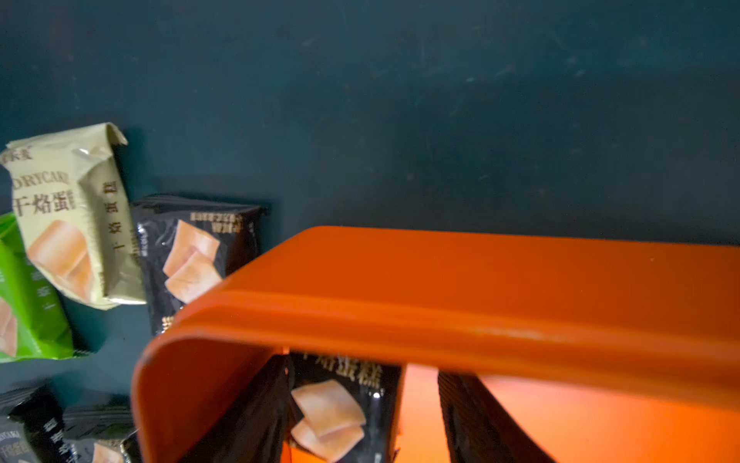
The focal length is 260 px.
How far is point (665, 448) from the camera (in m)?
0.089
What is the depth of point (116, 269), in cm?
11.0
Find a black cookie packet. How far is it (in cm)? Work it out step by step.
Pixel: (196, 237)
Opposite edges: (142, 267), (259, 247)
Size in the image = sqrt((259 - 142)^2 + (267 - 247)^2) = 119 px
Actual size ≈ 4.6 cm
Distance = focal length * actual size / size in the image = 260 * 4.6 / 119 = 10.1 cm
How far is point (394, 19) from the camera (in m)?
0.078
